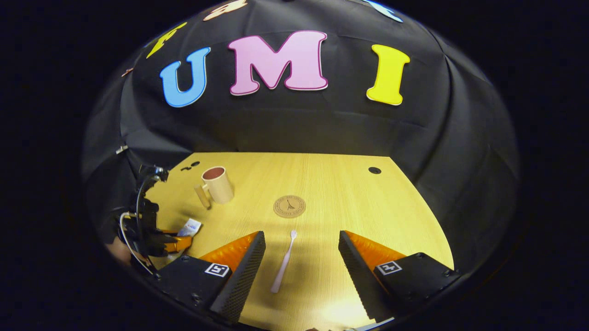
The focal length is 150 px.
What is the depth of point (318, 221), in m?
0.343
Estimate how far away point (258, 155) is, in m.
0.663
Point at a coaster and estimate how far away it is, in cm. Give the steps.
Location: (289, 206)
Edge pixels: (273, 206), (305, 206)
Size in the image = 305 - 273 = 32 px
Real size ≈ 8.9 cm
Depth = focal length · real size / size in the image = 150 · 8.9 / 32 = 41.7 cm
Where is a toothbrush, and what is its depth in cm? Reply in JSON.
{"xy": [284, 262], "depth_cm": 24.4}
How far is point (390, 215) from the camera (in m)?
0.328
